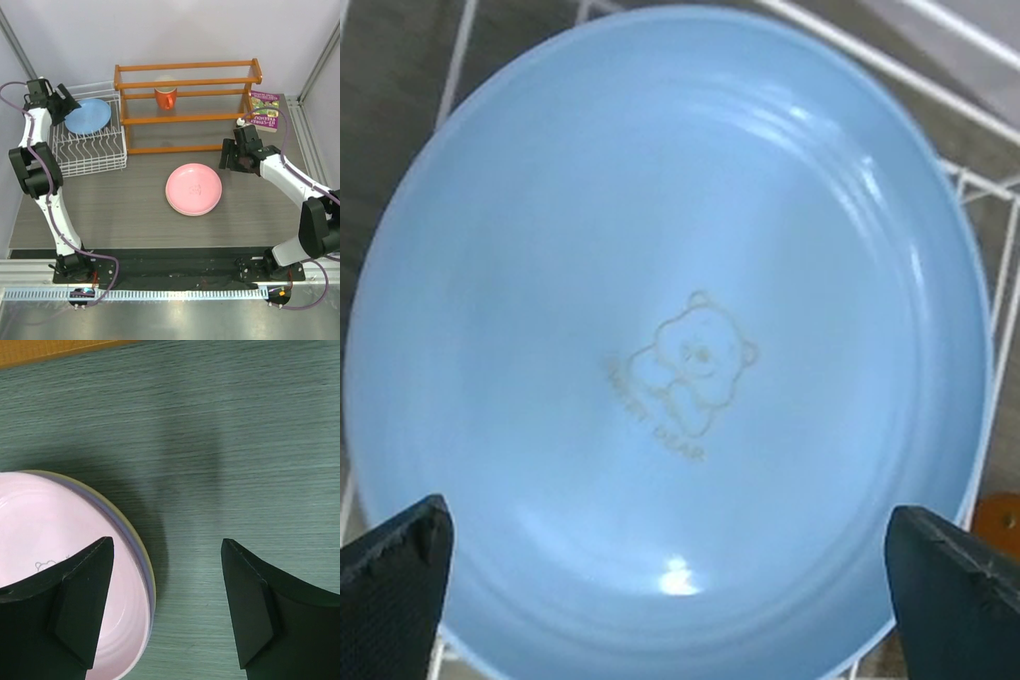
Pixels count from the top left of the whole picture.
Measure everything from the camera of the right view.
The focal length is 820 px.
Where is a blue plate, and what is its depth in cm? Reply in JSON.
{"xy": [673, 360], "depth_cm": 24.7}
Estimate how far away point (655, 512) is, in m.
0.249
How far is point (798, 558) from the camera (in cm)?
26.5
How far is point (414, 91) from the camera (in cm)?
22.9
